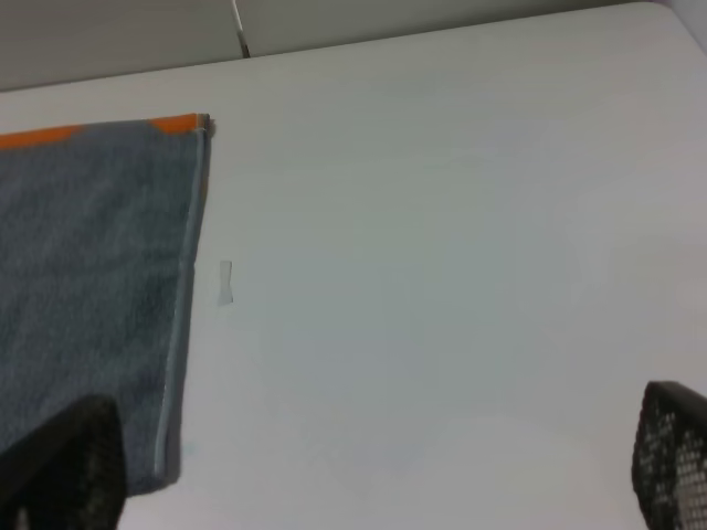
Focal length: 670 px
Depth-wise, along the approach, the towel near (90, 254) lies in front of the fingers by 37.3 cm.
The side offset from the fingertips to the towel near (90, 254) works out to 18.8 cm left.
